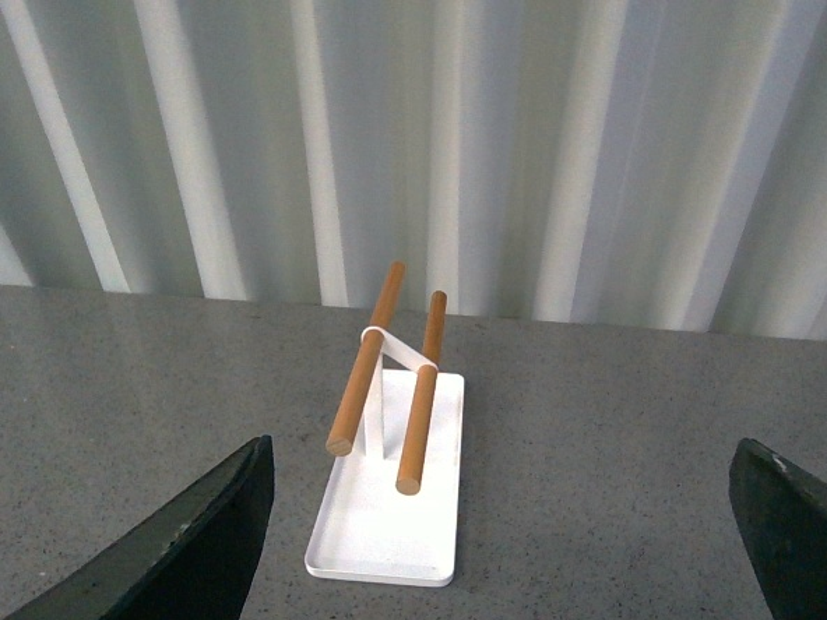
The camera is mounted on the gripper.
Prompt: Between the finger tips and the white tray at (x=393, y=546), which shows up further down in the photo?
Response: The white tray at (x=393, y=546).

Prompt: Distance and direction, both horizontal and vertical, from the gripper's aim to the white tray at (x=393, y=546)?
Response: 4.8 centimeters to the left, 26.5 centimeters down.

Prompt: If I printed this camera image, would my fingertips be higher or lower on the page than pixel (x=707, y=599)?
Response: Higher.

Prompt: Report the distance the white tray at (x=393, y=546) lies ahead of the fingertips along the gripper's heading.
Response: 20.2 centimeters.

